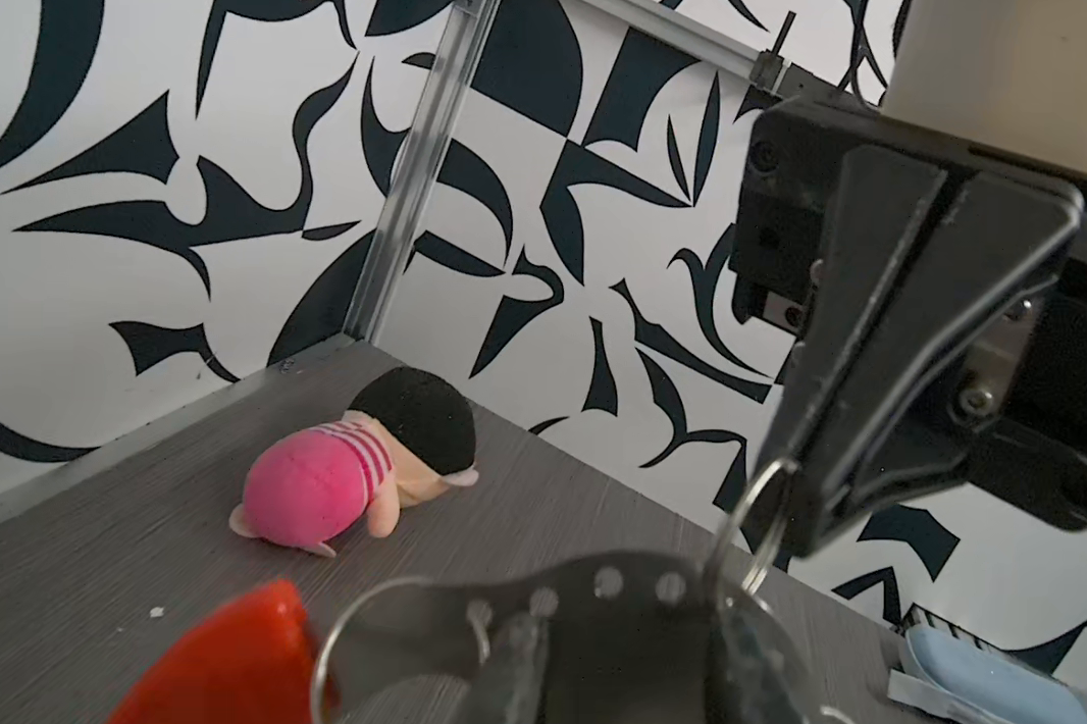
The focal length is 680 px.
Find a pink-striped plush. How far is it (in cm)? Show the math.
Position in the image: (313, 479)
Edge pixels: (282, 440), (348, 528)
Size in the image = sqrt((348 - 282)^2 + (528 - 440)^2) = 110 px
Actual size ≈ 7.5 cm
Depth = focal length * actual size / size in the image = 680 * 7.5 / 110 = 46.4 cm
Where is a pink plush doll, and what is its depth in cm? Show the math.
Position in the image: (387, 458)
Edge pixels: (324, 424), (390, 533)
Size in the image = sqrt((390 - 324)^2 + (533 - 424)^2) = 127 px
Actual size ≈ 8.9 cm
Depth = focal length * actual size / size in the image = 680 * 8.9 / 127 = 47.7 cm
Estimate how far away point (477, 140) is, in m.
0.810
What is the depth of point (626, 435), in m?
0.832
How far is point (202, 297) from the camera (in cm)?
57.0
